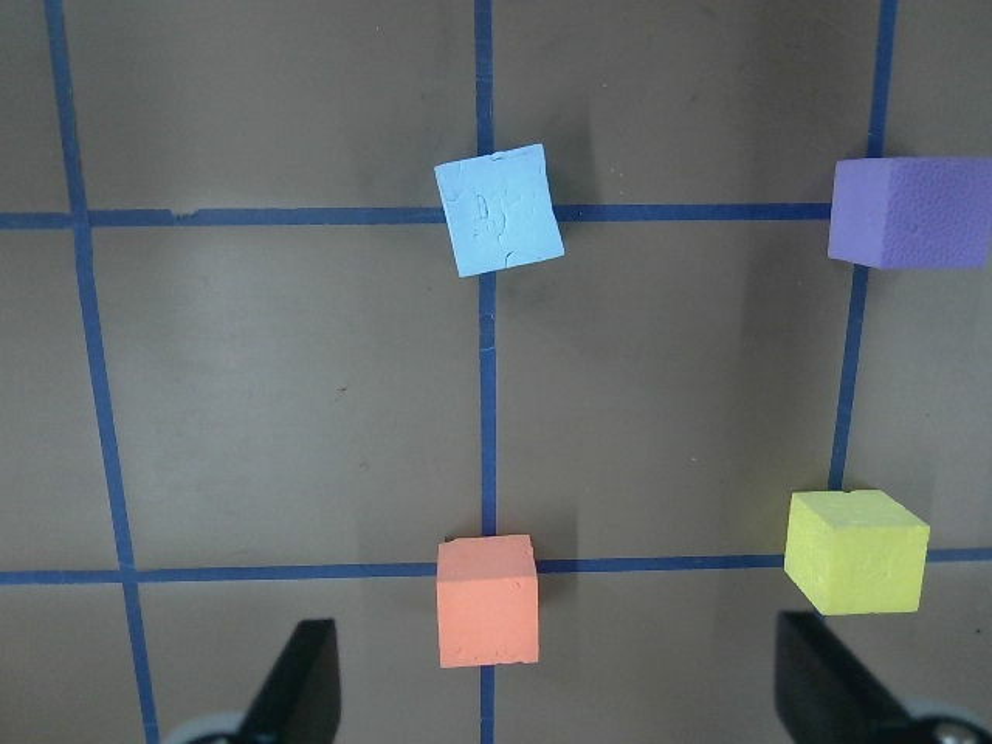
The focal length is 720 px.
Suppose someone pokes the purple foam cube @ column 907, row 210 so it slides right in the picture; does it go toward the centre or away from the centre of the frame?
away from the centre
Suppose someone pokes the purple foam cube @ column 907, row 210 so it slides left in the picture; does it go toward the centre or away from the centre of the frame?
toward the centre
